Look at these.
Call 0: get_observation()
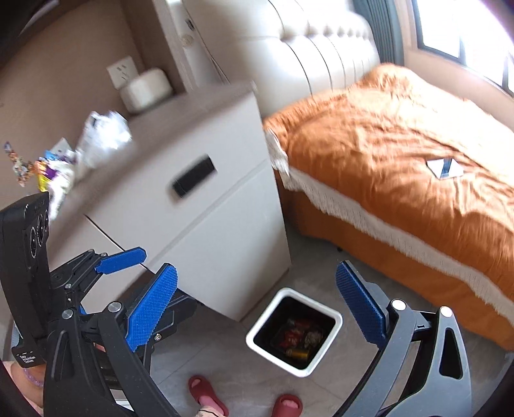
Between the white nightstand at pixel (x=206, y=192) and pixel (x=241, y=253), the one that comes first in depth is the white nightstand at pixel (x=206, y=192).
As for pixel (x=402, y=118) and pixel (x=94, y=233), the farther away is pixel (x=402, y=118).
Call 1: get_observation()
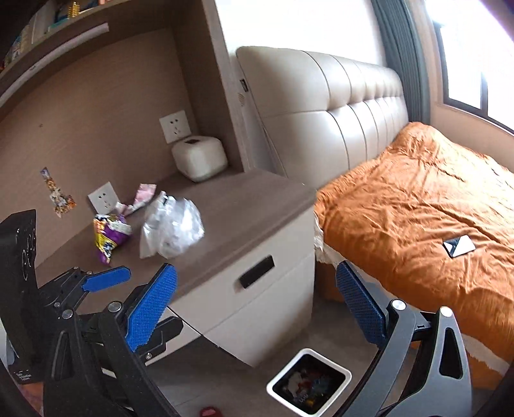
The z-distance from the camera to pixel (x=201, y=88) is 42.7 cm.
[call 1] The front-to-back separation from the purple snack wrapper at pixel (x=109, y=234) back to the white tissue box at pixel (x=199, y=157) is 15.4 cm.
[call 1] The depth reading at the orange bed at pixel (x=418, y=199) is 62.7 cm.
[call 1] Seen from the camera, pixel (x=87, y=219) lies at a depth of 44.5 cm.
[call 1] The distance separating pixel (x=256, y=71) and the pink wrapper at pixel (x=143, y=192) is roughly 49.8 cm.
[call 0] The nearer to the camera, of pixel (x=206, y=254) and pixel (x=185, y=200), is pixel (x=185, y=200).
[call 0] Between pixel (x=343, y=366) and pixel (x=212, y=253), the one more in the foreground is pixel (x=212, y=253).
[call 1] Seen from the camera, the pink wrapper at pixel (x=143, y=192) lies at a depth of 41.3 cm.
